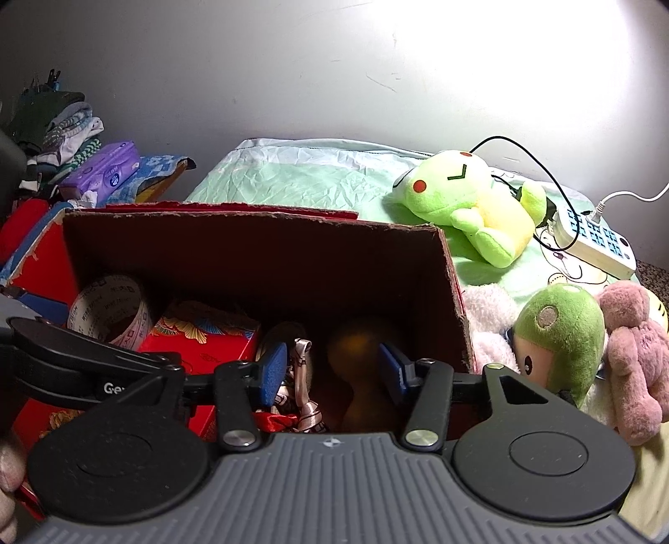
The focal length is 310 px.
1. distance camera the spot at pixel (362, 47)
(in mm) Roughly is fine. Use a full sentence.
The spot at pixel (362, 47) appears at a camera distance of 432 mm.
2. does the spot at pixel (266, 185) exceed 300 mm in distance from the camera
yes
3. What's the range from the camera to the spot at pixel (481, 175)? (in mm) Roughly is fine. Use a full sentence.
The distance from the camera to the spot at pixel (481, 175) is 355 mm.
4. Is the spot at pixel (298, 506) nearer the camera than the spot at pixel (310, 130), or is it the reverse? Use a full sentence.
Measured from the camera, the closer of the spot at pixel (298, 506) and the spot at pixel (310, 130) is the spot at pixel (298, 506).
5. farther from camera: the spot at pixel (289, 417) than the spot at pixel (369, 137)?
no
